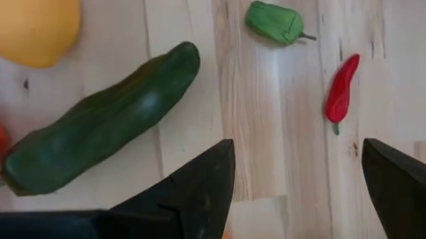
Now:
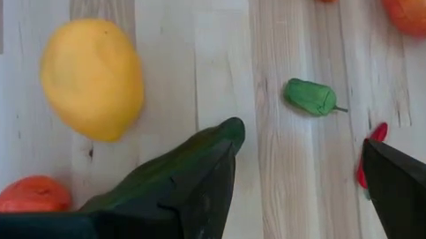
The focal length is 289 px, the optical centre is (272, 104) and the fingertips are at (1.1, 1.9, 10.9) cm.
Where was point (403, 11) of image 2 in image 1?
out of view
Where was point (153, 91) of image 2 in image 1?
[94, 12]
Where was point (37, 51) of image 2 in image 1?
out of view
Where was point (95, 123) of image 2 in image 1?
[18, 44]
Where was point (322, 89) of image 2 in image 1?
[287, 13]
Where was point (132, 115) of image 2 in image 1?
[68, 38]
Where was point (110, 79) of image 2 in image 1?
out of view
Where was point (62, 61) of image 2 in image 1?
out of view
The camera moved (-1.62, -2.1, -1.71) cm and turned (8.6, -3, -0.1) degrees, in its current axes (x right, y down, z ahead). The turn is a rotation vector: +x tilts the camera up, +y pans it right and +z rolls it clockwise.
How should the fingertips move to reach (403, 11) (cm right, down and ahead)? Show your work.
Match in image 1: out of view, so can't triangulate
Estimated depth ≈ 20.9 cm
Right of the camera = (x − centre x) × depth ÷ focal length = (403 − 272) × 20.9 ÷ 289 = 9.5 cm
Down from the camera = (y − centre y) × depth ÷ focal length = (11 − 104) × 20.9 ÷ 289 = -6.7 cm
Offset = (right, down, depth) − fingertips = (9.5, -6.7, 20.9) − (1.1, 1.9, 10.9) = (8.4, -8.6, 10.0) cm
Between the fingers? no
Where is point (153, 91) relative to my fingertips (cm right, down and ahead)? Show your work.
Match in image 1: (94, 12)
Lens distortion: small
With the camera's turn undone = (94, 12) rotated by (-8.6, 3, 0.1) degrees = (120, 60)
Parallax in x = 120 − 153 = -33 px
Pixels from centre = 120 − 272 = -152 px
Depth = (focal length × move right − pixels from centre × move ahead) ÷ parallax = (289 × (-1.62) − (-152) × (-1.71)) ÷ (-33) = (-468.18 − 259.92) ÷ (-33) = -728.1 ÷ (-33) = 22.1 cm
Right of the camera = (x − centre x) × depth ÷ focal length = (153 − 272) × 22.1 ÷ 289 = -9.1 cm
Down from the camera = (y − centre y) × depth ÷ focal length = (91 − 104) × 22.1 ÷ 289 = -1.0 cm
Offset = (right, down, depth) − fingertips = (-9.1, -1.0, 22.1) − (1.1, 1.9, 10.9) = (-10.2, -2.9, 11.2) cm
Between the fingers? no
